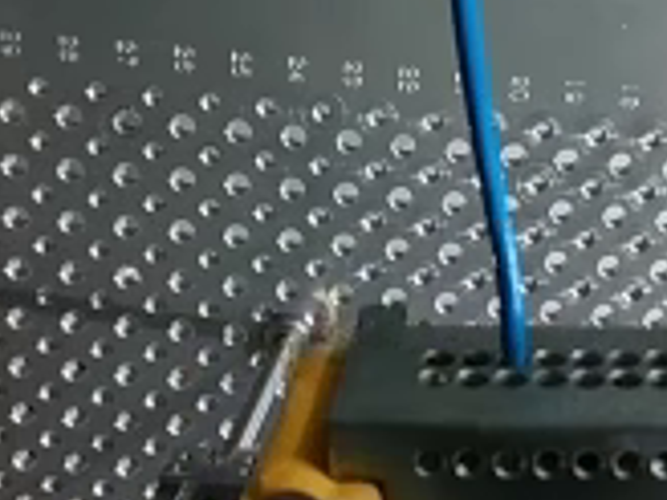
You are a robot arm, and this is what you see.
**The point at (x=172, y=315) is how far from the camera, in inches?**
18.9

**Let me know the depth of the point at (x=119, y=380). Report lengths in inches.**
19.5

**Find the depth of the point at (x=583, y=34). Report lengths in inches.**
16.6

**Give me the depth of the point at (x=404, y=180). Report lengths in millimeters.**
450

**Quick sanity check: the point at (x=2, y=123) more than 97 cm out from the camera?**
No.

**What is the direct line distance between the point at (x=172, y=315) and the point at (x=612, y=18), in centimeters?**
19.9

